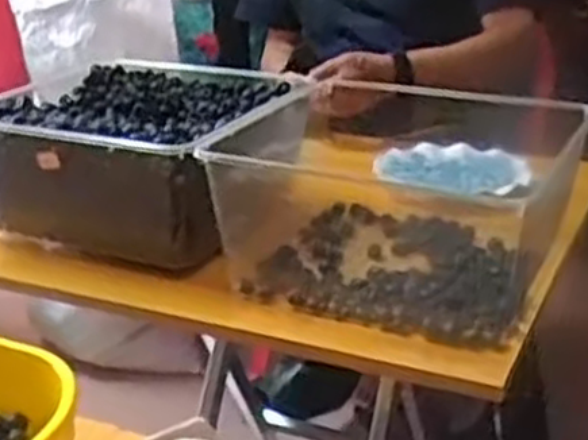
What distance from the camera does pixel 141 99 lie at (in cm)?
111.6

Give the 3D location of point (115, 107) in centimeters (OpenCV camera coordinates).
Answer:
(-20.9, -13.2, 110.1)

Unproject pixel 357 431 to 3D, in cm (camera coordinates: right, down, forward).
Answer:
(9.4, 31.5, 142.9)

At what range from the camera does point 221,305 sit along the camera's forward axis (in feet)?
2.835

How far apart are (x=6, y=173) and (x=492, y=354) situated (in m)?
0.514

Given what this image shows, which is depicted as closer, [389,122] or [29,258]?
[29,258]

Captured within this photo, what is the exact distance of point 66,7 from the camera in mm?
1526

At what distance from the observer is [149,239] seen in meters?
0.958

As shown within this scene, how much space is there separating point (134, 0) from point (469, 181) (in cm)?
68.4

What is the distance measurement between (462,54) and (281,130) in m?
0.321

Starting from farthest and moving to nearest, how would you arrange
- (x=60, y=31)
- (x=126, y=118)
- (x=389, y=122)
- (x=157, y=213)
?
(x=60, y=31)
(x=389, y=122)
(x=126, y=118)
(x=157, y=213)

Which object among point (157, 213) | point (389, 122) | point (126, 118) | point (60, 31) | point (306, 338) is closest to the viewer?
point (306, 338)

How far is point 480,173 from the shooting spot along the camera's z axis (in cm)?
117.8

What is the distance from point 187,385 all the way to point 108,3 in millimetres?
676

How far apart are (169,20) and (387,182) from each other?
1.995ft

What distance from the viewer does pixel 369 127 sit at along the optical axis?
4.557ft

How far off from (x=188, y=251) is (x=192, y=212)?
5.4 centimetres

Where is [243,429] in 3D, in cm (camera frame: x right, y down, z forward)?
(-7.5, 31.2, 141.8)

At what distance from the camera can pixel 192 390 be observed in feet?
5.511

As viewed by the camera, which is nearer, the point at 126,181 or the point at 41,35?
the point at 126,181

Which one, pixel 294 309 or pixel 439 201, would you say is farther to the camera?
pixel 439 201

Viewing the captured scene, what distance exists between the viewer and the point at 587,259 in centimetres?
193.9

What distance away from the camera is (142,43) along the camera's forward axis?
158.8 centimetres
